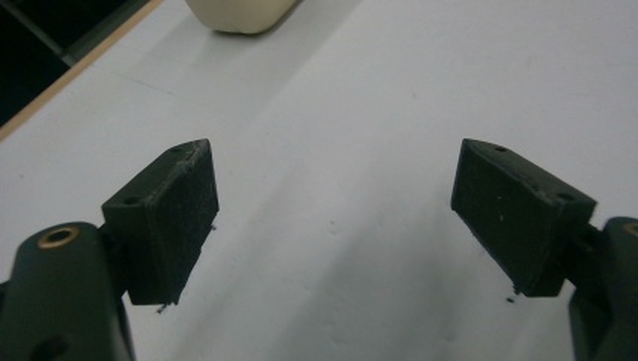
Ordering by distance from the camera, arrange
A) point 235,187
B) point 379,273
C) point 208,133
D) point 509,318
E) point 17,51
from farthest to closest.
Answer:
point 17,51, point 208,133, point 235,187, point 379,273, point 509,318

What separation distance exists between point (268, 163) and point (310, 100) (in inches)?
1.76

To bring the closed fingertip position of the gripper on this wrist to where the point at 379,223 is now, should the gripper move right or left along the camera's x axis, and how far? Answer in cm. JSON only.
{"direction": "right", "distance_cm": 1.9}

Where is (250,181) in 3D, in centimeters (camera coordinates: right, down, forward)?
(-3.4, 0.0, 16.3)

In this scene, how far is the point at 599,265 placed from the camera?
0.06 meters

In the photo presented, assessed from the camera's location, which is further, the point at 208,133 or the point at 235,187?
the point at 208,133

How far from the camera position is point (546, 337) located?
0.304 ft

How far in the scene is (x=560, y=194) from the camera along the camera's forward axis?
0.231 feet

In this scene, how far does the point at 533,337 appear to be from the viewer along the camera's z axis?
3.69 inches

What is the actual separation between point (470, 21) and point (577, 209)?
5.65 inches

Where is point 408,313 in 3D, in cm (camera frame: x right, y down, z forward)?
(2.9, 4.4, 10.8)

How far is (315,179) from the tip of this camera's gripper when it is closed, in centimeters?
4.4

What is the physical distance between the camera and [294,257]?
132mm

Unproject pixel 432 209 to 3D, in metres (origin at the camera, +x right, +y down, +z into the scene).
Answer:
(0.043, 0.011, 0.124)

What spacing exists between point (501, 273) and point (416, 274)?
0.088 feet

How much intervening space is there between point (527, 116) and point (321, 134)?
0.09 meters

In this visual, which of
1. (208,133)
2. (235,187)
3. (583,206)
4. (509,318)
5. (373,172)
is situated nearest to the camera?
(583,206)

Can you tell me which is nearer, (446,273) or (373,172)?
(446,273)

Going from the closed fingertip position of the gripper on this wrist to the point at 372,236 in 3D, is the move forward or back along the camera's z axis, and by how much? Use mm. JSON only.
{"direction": "forward", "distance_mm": 19}

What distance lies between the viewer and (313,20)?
228 millimetres

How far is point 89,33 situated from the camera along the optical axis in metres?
1.35

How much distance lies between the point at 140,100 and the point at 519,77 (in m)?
0.25

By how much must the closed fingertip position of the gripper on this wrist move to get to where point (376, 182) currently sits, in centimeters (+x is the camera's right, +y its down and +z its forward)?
(2.0, 0.5, 3.1)

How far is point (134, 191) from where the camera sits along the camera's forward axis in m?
0.07

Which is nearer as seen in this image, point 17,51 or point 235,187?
point 235,187

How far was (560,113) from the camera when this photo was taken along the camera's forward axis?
0.13m

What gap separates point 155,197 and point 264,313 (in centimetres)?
7.1
